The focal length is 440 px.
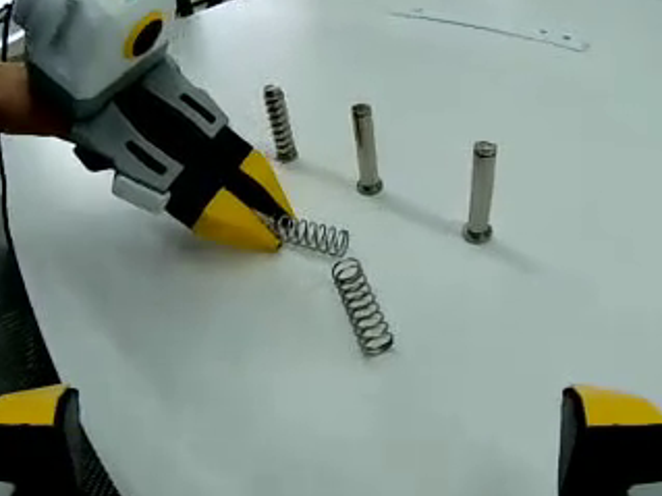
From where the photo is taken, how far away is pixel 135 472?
0.532 ft

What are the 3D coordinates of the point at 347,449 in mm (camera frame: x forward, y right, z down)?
(165, 7, 82)

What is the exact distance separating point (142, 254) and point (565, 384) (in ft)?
0.828

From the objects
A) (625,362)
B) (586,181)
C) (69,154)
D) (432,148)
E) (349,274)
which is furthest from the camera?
(69,154)

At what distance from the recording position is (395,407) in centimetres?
17.6

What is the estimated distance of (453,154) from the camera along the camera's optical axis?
299mm

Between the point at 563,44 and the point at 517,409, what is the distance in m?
0.454

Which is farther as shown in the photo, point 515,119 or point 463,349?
point 515,119

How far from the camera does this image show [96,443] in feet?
0.567

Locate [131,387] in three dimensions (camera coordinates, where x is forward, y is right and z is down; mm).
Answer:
(196, -98, 72)

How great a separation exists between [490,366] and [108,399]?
0.182 meters

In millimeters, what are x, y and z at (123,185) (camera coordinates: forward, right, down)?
(208, -108, -30)

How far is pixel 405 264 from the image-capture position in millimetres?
233

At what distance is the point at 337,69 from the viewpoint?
1.448 feet

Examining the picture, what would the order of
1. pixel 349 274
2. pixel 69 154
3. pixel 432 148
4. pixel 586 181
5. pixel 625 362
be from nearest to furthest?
pixel 625 362 → pixel 349 274 → pixel 586 181 → pixel 432 148 → pixel 69 154

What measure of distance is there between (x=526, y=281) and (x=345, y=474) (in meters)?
0.130

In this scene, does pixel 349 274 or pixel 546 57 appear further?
pixel 546 57

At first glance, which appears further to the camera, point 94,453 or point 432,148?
point 432,148

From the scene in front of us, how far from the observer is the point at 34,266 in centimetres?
27.0

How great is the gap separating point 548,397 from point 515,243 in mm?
95

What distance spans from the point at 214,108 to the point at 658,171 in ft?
1.029

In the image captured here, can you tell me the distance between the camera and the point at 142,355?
0.209m

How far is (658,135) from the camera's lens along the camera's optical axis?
28.1 cm
